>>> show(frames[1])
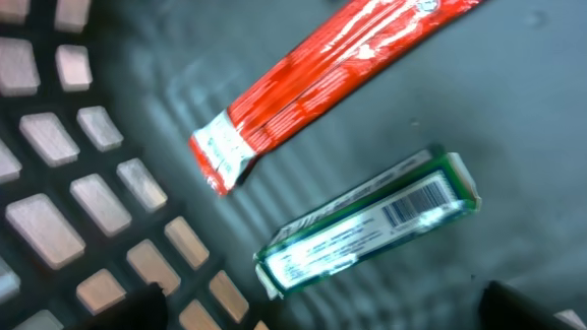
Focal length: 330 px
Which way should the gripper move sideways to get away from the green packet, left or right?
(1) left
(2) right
1
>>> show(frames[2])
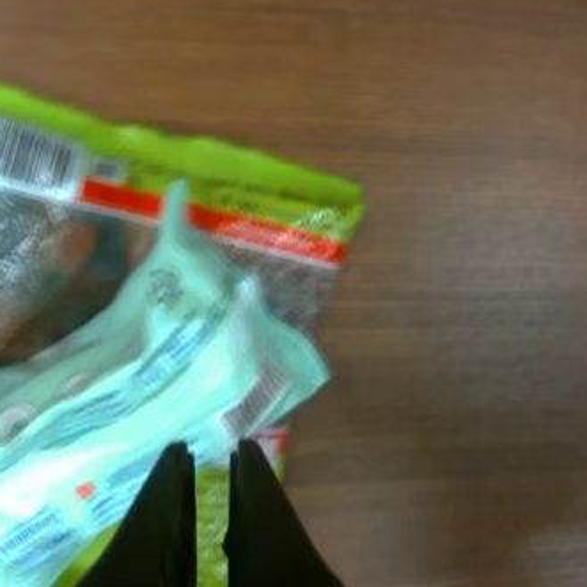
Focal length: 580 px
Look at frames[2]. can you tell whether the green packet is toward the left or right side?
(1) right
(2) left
2
